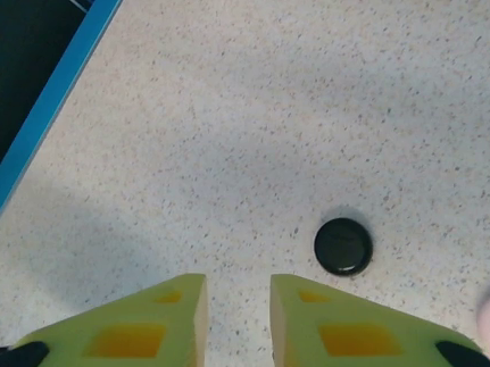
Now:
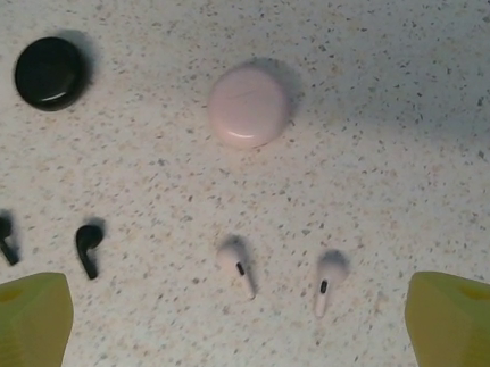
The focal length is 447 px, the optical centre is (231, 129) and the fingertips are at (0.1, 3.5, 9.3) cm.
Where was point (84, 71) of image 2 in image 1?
[369, 250]
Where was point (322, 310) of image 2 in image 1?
out of view
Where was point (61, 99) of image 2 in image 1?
[352, 270]
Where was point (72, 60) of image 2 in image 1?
[362, 240]
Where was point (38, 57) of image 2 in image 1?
[337, 233]
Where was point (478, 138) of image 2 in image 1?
out of view
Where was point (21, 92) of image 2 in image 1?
[320, 260]
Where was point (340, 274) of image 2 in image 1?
out of view
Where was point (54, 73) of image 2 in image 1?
[348, 250]
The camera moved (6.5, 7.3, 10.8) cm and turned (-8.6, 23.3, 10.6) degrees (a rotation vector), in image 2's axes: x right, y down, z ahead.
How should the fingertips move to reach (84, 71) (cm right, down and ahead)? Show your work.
Same point in image 1: (369, 250)
Lens distortion: small
Without the rotation = (369, 250) rotated by (8.6, -23.3, -10.6) degrees = (195, 167)
Parallax in x = 195 − 84 = 111 px
Pixels from centre = 195 − 231 = -36 px
Depth = (focal length × move right − pixels from centre × move ahead) / parallax = (447 × 6.5 − (-36) × 10.8) / 111 = (2905.5 − (-388.8)) / 111 = 3294.3 / 111 = 29.7 cm
Right of the camera = (x − centre x) × depth / focal length = (84 − 231) × 29.7 / 447 = -9.8 cm
Down from the camera = (y − centre y) × depth / focal length = (71 − 129) × 29.7 / 447 = -3.9 cm
Offset = (right, down, depth) − fingertips = (-9.8, -3.9, 29.7) − (0.1, 3.5, 9.3) = (-9.9, -7.4, 20.4) cm
Between the fingers? no
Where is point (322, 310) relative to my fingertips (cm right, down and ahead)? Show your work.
Same point in image 1: out of view, so can't triangulate
Depth ≈ 24.4 cm
Right of the camera = (x − centre x) × depth / focal length = (322 − 231) × 24.4 / 447 = 5.0 cm
Down from the camera = (y − centre y) × depth / focal length = (310 − 129) × 24.4 / 447 = 9.9 cm
Offset = (right, down, depth) − fingertips = (5.0, 9.9, 24.4) − (0.1, 3.5, 9.3) = (4.9, 6.4, 15.1) cm
Between the fingers? no
